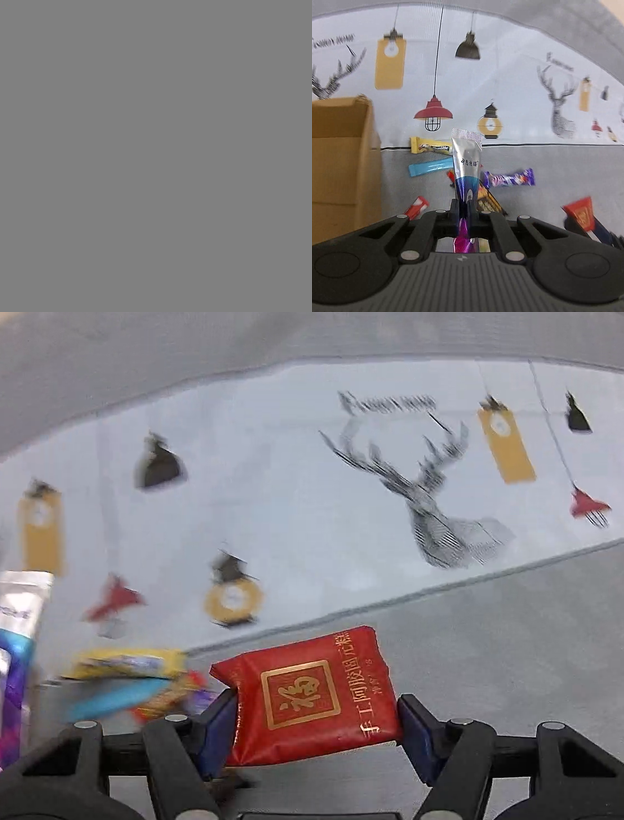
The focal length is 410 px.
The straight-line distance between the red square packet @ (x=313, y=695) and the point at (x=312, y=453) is fifteen inches.
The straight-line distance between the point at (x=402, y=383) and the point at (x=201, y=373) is ten inches.
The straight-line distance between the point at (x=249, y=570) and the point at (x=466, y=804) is fifteen inches.
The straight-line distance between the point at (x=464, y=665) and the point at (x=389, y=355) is sixteen inches.
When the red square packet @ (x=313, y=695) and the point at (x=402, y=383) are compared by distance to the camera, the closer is the red square packet @ (x=313, y=695).
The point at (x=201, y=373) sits nineteen inches from the camera.
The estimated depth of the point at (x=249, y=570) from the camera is seventeen inches.
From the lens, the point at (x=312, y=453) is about eighteen inches away.
